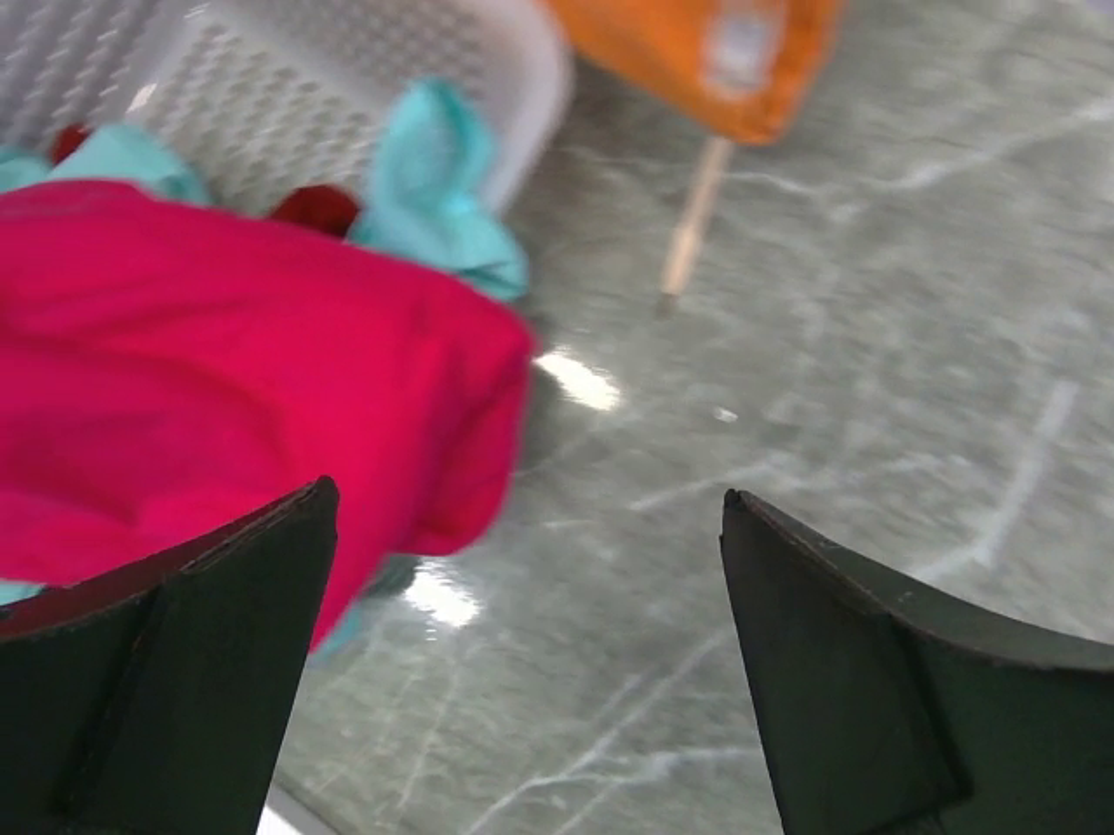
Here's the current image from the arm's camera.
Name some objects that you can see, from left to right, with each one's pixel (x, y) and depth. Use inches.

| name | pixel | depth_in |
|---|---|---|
| dark red cloth | [70, 138] | 13.0 |
| light blue cloth | [117, 152] | 11.6 |
| pink cloth | [169, 373] | 7.4 |
| gray plastic basket | [268, 100] | 13.9 |
| dark red cloth | [333, 211] | 12.7 |
| light blue cloth | [429, 166] | 8.8 |
| wooden stick | [688, 235] | 13.7 |
| orange pouch | [742, 68] | 8.0 |

